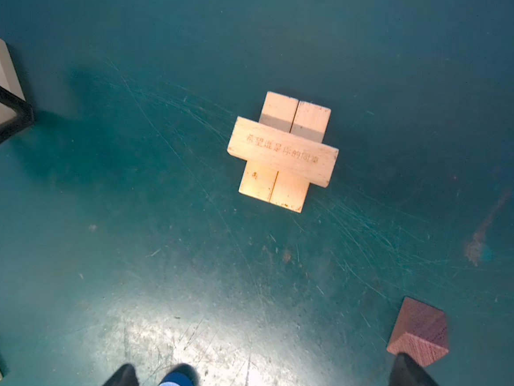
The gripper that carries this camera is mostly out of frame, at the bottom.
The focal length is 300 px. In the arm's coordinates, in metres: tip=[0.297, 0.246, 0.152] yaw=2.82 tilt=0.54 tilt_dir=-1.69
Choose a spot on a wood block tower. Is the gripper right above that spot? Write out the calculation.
Wood block tower: pixel (282, 154)
Where the gripper would land: (269, 290)
Error right in the picture ≈ 0.012 m
Error up in the picture ≈ 0.094 m
Picture right, in the arm's axes = (cos(yaw), sin(yaw)) = (cos(2.82), sin(2.82)) = (-0.949, 0.316)
Picture up, in the arm's axes = (-sin(yaw), cos(yaw)) = (-0.316, -0.949)
Move = error right * picture right + error up * picture up = 0.012 * (-0.949, 0.316) + 0.094 * (-0.316, -0.949) = (-0.041, -0.085) m
Goal = tip + move = (0.297, 0.246) + (-0.041, -0.085) = (0.256, 0.161) m
Distance to move = sqrt((-0.041)^2 + (-0.085)^2) = 0.094 m
Lined up (within 0.02 m)? 0.094 >= 0.02, so no
